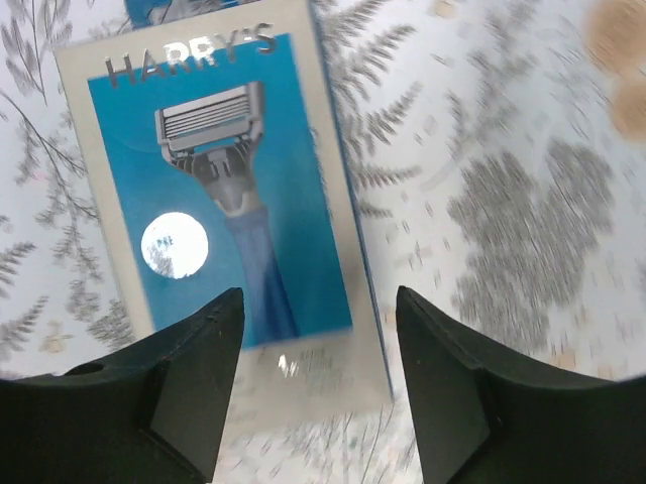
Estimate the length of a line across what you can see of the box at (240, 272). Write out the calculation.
True span ≈ 18.5 cm
Edge pixels: (181, 22), (277, 425)
Span in the image = √((277 - 181)² + (425 - 22)²) = 414 px
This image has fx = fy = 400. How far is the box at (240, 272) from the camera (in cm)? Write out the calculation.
Distance = focal length · true span / span in the image = 400 · 18.5 / 414 = 17.9 cm
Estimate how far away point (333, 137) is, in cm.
17.3
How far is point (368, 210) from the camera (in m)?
0.21
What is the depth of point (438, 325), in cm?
10.4
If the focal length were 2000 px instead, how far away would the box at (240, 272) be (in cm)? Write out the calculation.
Distance = focal length · true span / span in the image = 2000 · 18.5 / 414 = 89.4 cm
